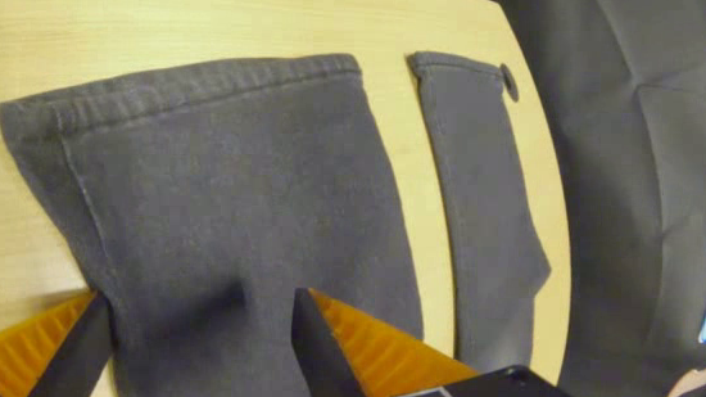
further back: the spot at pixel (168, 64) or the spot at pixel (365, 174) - The spot at pixel (365, 174)
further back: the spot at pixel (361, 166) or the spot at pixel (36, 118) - The spot at pixel (361, 166)
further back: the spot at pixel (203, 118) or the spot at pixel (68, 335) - The spot at pixel (203, 118)
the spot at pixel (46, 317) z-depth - 10.3 centimeters
